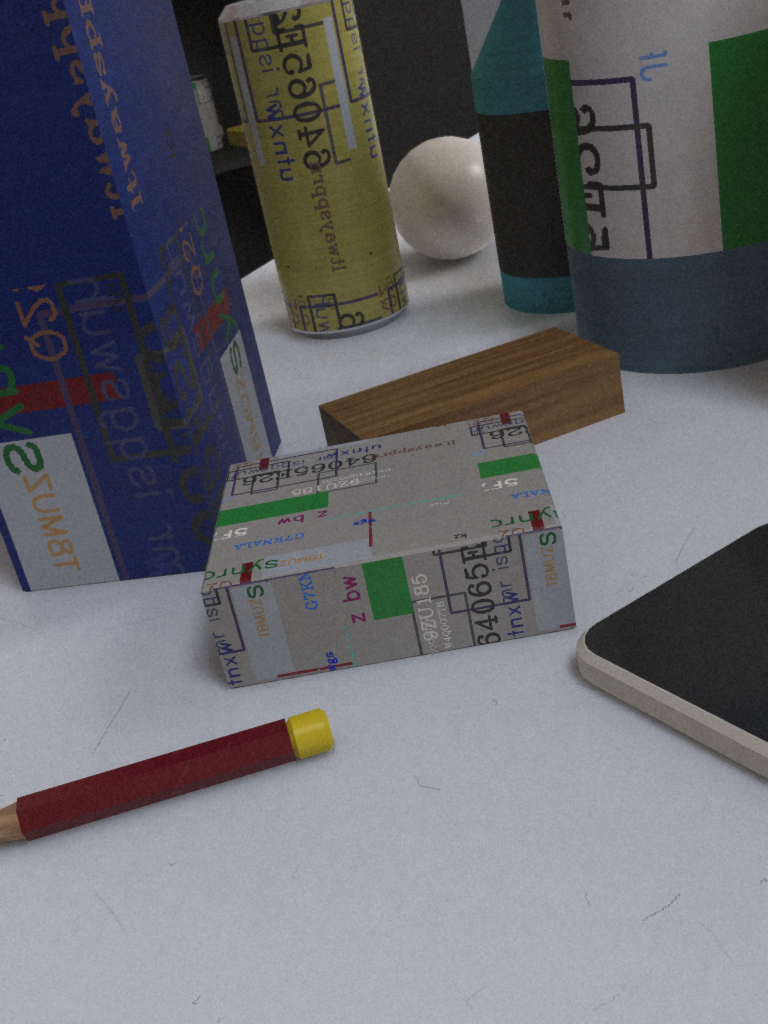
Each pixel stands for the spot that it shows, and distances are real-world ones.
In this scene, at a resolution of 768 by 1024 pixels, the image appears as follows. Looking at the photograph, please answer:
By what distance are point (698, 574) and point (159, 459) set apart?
14.5 centimetres

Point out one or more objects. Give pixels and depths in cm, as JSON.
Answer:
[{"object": "box", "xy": [385, 552], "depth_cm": 27.4}, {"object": "ball", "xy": [442, 199], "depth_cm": 55.3}]

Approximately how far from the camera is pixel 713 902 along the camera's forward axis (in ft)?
0.662

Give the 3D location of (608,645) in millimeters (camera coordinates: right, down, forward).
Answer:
(48, 28, 259)

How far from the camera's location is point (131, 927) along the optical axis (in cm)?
22.3

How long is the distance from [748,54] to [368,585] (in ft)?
0.681

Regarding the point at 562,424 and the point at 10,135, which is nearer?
the point at 10,135

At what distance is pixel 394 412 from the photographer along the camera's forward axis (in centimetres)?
37.0

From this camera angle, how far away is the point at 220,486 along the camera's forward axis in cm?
34.7

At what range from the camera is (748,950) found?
0.192 metres

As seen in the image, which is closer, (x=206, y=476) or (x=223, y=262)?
(x=206, y=476)

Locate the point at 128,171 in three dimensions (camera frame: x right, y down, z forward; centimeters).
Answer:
(-6.4, -8.5, 30.5)

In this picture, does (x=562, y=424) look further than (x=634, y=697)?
Yes

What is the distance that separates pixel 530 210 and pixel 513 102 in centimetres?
4.1

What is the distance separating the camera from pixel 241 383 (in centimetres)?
38.0

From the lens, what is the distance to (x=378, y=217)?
0.496 meters

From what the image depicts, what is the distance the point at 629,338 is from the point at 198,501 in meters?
0.164

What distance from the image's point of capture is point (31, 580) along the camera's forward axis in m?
0.352
